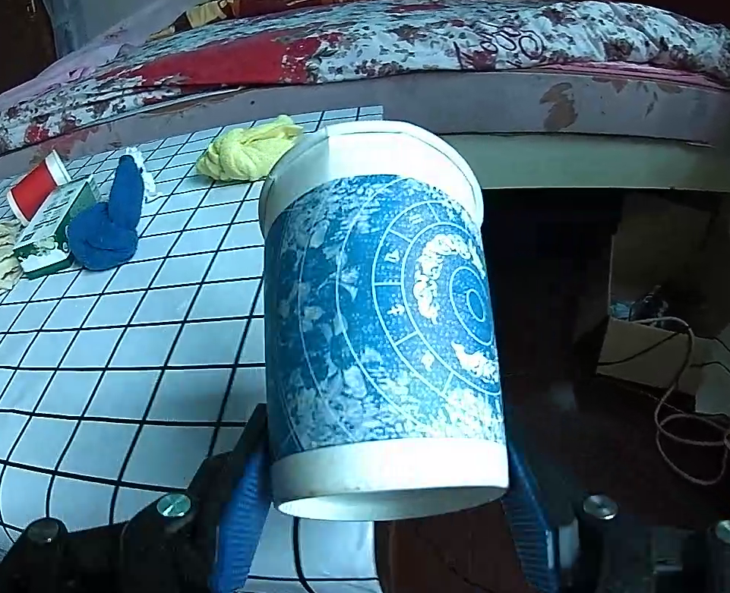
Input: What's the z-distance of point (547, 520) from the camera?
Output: 2.7 inches
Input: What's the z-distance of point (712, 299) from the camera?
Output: 25.7 inches
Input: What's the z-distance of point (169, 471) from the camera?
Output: 7.6 inches
